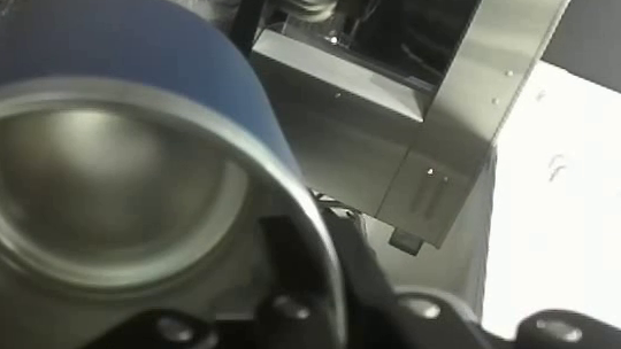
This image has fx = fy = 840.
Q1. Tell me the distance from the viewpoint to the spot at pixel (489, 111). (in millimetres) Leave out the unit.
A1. 1409

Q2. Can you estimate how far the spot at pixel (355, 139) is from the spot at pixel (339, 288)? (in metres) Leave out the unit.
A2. 1.276

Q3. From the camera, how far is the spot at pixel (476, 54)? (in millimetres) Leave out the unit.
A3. 1387

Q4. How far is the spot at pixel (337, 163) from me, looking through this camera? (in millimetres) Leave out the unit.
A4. 1432

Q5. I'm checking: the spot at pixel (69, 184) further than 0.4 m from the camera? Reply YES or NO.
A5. NO.

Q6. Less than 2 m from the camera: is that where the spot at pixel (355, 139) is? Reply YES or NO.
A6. YES.

